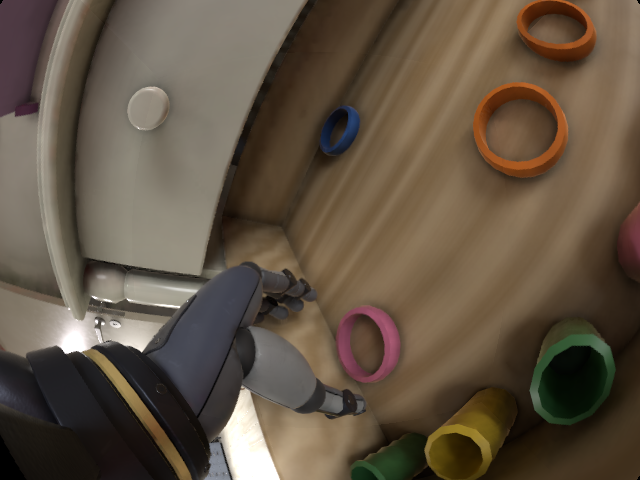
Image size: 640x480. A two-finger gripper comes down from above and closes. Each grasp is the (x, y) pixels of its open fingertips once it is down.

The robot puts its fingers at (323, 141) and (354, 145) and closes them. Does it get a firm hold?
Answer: No

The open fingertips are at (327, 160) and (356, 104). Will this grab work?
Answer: Yes

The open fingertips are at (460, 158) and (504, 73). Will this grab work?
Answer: No

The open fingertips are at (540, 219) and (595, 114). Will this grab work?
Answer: No

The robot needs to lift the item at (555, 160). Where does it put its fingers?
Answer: [[470, 150], [572, 114]]

